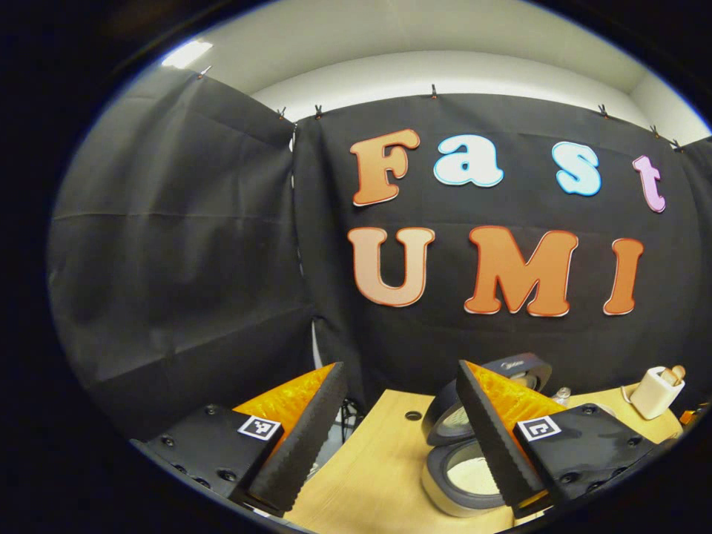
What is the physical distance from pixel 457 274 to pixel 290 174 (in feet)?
2.68

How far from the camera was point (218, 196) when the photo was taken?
61.5 cm

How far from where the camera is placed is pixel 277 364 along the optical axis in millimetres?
767

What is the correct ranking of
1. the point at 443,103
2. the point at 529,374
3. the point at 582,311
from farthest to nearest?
the point at 443,103 → the point at 582,311 → the point at 529,374

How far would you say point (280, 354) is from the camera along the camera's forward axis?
793 mm

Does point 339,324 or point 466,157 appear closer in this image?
point 466,157

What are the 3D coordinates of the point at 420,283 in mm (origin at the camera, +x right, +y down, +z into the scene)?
(217, 65, 780)

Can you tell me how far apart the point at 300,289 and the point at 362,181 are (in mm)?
543

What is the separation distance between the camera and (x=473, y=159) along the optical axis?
641mm

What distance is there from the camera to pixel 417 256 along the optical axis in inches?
30.19

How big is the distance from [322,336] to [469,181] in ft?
3.03

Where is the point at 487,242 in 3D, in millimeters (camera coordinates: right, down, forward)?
(402, -89, 644)

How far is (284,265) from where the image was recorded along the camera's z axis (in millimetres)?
892

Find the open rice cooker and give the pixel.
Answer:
(454, 475)

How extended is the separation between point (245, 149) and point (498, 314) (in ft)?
3.59

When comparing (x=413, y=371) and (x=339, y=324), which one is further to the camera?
(x=339, y=324)

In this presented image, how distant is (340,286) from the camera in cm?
99.4

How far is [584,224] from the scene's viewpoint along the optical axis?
475 millimetres
